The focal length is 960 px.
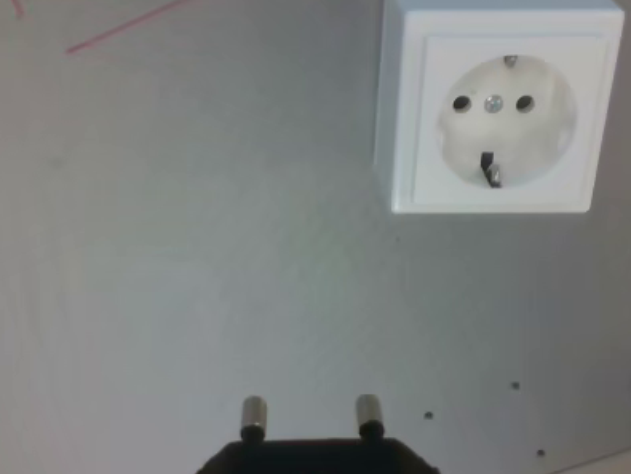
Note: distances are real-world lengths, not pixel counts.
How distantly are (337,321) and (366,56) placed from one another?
10.2 cm

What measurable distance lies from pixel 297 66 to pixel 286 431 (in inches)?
5.92

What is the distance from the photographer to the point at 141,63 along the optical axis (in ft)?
1.047

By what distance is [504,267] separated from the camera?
0.358 metres

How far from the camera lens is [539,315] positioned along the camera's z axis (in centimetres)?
36.8

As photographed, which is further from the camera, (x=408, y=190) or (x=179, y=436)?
(x=179, y=436)

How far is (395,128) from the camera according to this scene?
28.5cm

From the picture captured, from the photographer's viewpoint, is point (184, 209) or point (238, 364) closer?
point (184, 209)

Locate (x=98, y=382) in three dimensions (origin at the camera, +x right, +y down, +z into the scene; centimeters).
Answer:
(-8.4, 5.7, 37.2)

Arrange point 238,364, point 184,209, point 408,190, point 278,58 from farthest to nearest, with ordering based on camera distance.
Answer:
point 238,364, point 184,209, point 278,58, point 408,190

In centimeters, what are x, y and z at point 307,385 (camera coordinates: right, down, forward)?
(-0.3, 5.8, 37.7)

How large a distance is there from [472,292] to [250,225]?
0.286 feet

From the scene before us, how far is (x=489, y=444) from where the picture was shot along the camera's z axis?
15.51 inches

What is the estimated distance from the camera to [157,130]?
0.329 meters

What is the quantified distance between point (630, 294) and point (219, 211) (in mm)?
156

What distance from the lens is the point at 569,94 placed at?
0.278m

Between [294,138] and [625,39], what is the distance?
11.3 cm

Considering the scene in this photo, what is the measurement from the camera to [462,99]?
0.296 m

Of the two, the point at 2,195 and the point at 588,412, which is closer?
the point at 2,195

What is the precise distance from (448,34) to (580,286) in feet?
0.443

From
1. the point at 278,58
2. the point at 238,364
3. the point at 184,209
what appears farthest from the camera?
the point at 238,364

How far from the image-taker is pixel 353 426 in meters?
0.387

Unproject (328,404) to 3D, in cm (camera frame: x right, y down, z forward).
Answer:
(0.5, 6.7, 38.2)
